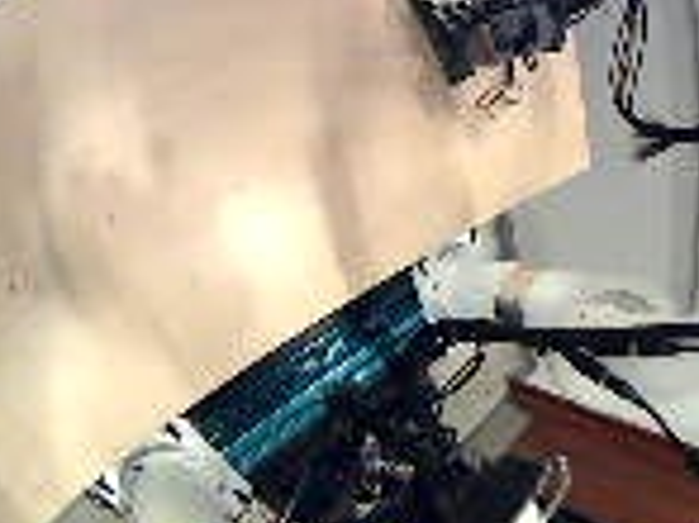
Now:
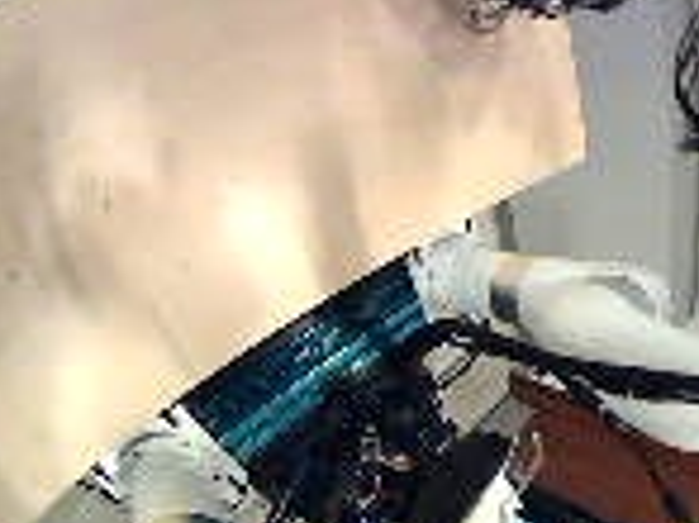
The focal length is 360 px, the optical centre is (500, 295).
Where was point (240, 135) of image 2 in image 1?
[242, 144]
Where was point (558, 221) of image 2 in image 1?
[559, 230]
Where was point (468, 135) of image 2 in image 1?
[467, 145]
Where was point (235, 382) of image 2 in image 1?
[238, 395]
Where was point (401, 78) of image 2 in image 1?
[405, 86]
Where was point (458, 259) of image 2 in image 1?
[463, 269]
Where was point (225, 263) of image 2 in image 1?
[228, 275]
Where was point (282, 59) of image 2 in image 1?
[286, 66]
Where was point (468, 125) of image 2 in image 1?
[467, 136]
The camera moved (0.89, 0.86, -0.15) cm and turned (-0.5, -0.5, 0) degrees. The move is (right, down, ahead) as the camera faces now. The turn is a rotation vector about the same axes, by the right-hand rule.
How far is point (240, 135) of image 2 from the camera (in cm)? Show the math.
In image 1: (242, 144)
Lens distortion: too large to triangulate
Depth ≈ 25.9 cm
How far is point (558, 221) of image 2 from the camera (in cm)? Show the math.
In image 1: (559, 230)
Lens distortion: small
With the camera's turn undone = (559, 230) rotated by (0.5, 0.5, 0) degrees = (562, 227)
Shift in y = 227 − 221 = 6 px, too small to triangulate
Depth ≈ 140.6 cm
